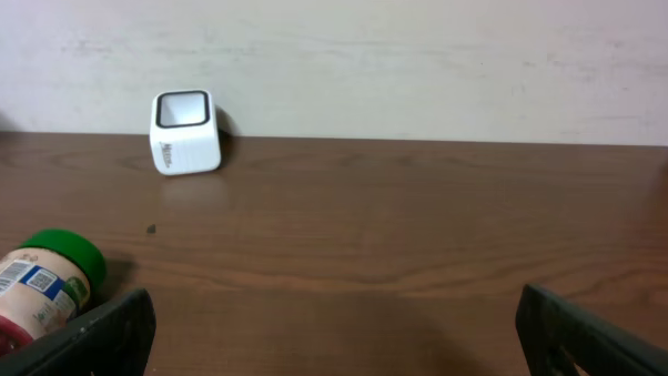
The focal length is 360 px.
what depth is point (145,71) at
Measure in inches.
22.3in

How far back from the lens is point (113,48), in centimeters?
55.1cm

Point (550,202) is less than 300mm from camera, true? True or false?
False

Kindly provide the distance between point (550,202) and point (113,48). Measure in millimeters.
661mm

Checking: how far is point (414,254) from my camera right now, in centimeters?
35.9cm

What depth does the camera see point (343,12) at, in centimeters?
50.9cm

